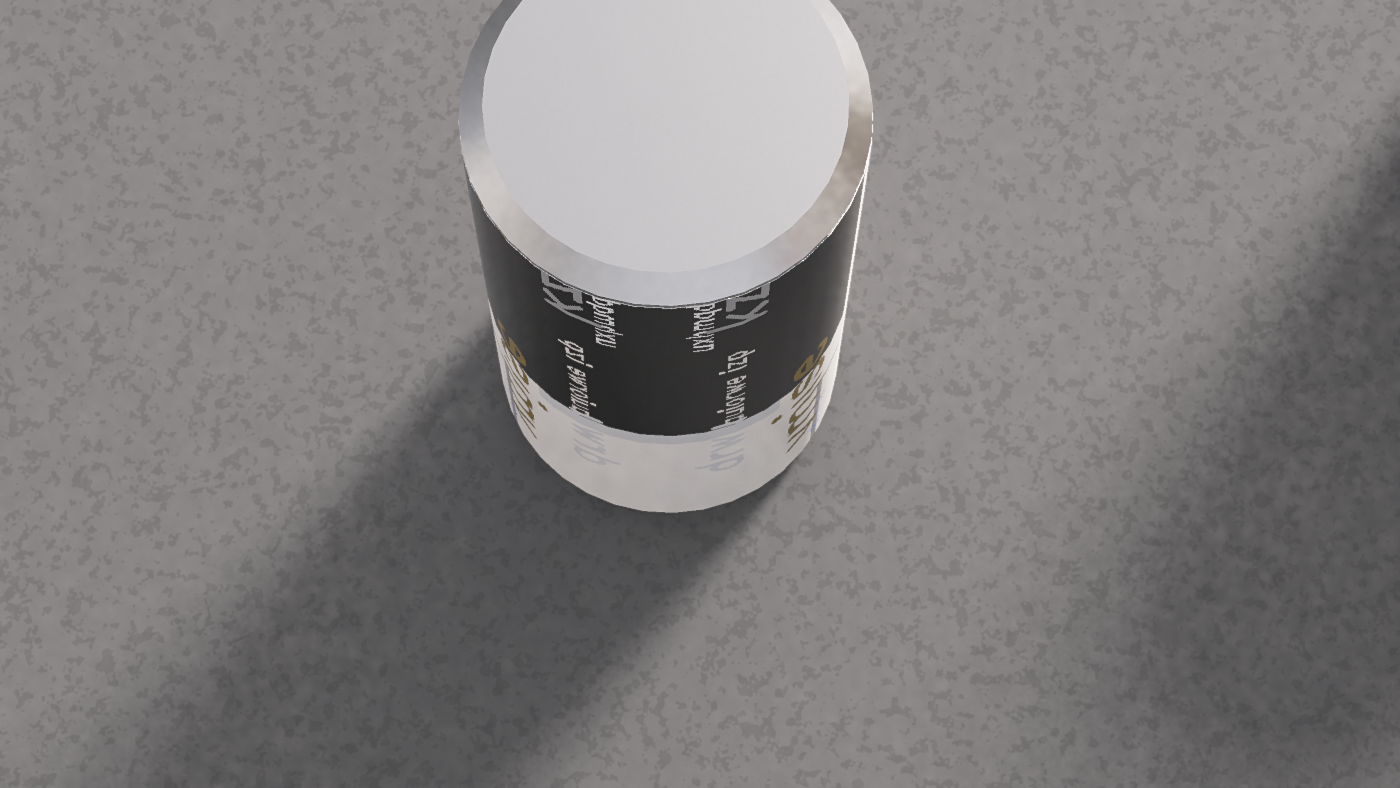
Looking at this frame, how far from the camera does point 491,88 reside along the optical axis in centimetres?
45.0

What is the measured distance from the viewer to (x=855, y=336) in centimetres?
56.6

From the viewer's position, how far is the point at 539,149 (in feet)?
1.464

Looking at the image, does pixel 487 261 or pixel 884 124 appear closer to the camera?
pixel 487 261

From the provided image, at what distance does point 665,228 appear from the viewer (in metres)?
0.442

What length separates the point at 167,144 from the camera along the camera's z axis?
1.899ft

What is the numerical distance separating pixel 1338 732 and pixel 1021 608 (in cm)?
6.4

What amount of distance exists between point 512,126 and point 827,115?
50 mm

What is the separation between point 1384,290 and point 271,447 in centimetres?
22.4

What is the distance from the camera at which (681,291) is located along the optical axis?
1.447ft

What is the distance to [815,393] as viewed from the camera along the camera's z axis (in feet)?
1.729

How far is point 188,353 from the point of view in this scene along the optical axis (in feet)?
1.851

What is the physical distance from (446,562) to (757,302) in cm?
12.5

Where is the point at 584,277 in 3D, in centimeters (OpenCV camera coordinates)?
(-1.8, -1.8, 44.2)

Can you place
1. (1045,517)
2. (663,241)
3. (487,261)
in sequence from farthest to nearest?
(1045,517), (487,261), (663,241)

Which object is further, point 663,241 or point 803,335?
point 803,335

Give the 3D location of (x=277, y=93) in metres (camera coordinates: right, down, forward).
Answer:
(-0.087, -0.062, 0.583)

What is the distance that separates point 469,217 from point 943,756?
144 mm

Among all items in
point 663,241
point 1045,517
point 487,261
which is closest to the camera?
point 663,241

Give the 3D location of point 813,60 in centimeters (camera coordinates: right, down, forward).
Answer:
(1.8, -5.3, 45.1)

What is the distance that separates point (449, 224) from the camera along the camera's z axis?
0.574m

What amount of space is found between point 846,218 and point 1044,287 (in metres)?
0.127
